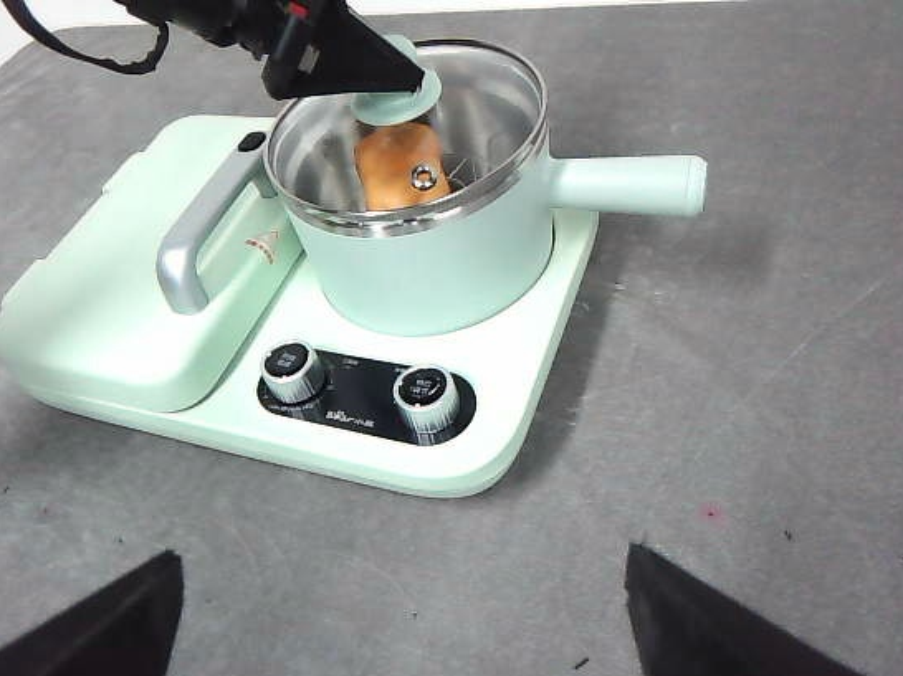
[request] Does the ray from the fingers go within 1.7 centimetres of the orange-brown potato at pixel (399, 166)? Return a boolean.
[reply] False
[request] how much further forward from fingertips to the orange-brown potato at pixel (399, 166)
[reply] About 32.0 centimetres, forward only.
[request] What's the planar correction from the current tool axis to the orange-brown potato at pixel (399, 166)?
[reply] Go 0.3 centimetres left and 4.1 centimetres up.
